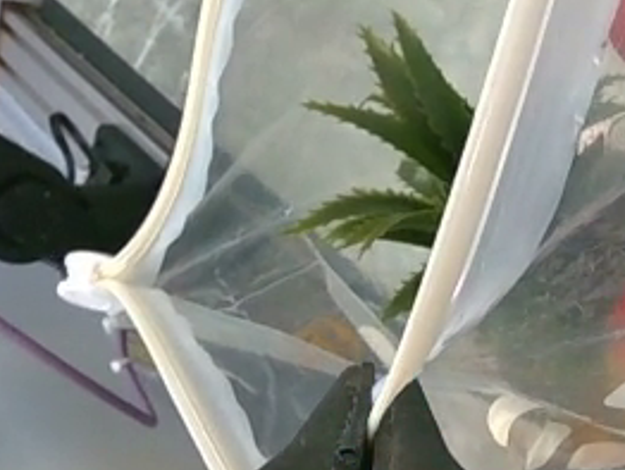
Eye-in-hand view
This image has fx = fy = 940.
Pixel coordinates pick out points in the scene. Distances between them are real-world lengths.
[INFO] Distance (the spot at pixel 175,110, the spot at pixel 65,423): 29.4 cm
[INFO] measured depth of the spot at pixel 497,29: 42.4 cm
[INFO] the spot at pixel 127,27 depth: 67.4 cm
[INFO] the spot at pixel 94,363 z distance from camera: 72.9 cm
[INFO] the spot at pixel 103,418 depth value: 72.6 cm
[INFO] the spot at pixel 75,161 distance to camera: 72.2 cm
